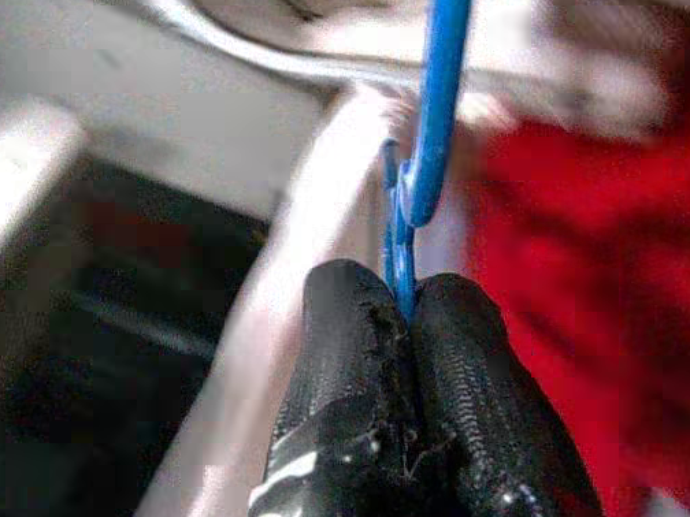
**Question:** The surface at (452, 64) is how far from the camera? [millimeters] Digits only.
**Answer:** 67

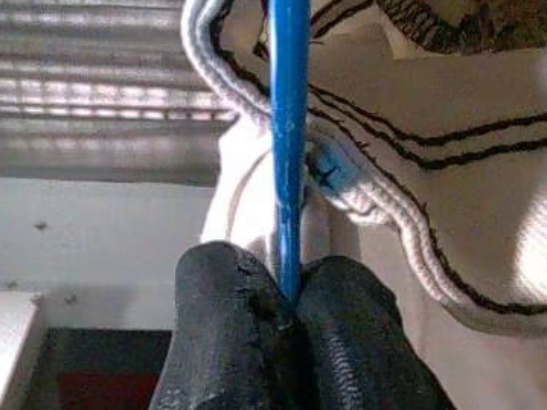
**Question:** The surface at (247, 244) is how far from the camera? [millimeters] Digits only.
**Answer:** 97

